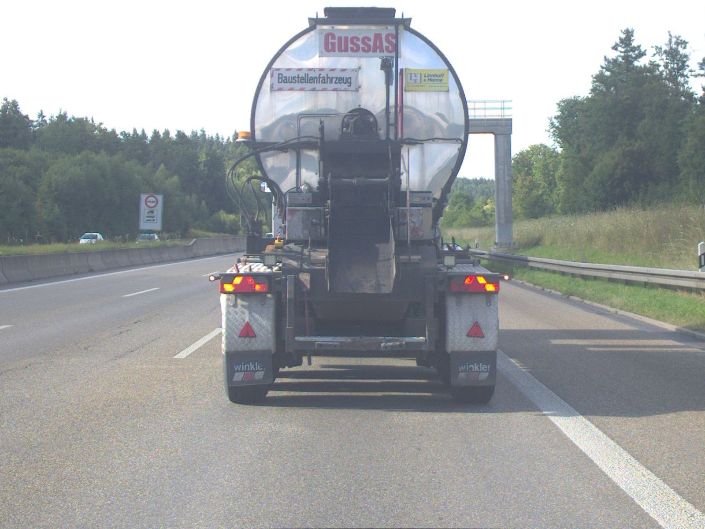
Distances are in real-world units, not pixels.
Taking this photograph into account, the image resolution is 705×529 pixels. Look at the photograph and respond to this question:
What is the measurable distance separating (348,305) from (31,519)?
534 centimetres

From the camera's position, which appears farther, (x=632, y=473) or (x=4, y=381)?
(x=4, y=381)

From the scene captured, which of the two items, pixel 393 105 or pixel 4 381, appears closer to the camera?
pixel 393 105

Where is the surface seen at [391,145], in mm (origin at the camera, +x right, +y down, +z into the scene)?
(348, -1049, 13390)

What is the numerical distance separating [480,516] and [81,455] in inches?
129

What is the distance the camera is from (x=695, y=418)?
42.1 ft

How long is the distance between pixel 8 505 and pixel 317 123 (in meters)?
5.97

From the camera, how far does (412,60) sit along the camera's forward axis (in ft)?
44.5

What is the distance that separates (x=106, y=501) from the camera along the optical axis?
8645 millimetres

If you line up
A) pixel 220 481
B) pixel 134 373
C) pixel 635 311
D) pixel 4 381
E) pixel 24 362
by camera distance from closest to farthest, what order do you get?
1. pixel 220 481
2. pixel 4 381
3. pixel 134 373
4. pixel 24 362
5. pixel 635 311

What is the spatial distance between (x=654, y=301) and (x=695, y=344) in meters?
8.48

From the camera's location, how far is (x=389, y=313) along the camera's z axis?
13180 millimetres

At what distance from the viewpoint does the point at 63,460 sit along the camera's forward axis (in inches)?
405

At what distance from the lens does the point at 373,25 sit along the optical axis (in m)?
13.6

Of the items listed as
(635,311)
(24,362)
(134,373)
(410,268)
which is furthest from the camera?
(635,311)

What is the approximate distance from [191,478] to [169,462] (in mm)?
463

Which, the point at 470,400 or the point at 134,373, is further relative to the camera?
the point at 134,373

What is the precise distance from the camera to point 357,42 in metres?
13.6

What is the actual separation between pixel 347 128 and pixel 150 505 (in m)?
5.90

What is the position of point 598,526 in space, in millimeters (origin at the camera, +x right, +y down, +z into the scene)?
(1307, 1384, 8021)

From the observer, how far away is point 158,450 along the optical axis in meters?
10.8

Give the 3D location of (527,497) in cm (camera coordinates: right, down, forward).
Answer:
(103, 136, 886)

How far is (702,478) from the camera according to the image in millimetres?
9650
